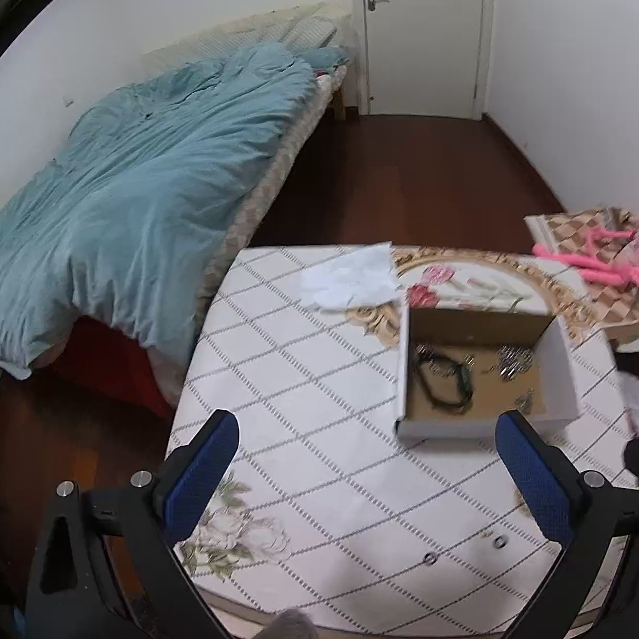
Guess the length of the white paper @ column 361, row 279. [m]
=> 0.132m
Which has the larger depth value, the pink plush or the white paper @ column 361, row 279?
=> the pink plush
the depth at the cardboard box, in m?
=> 0.350m
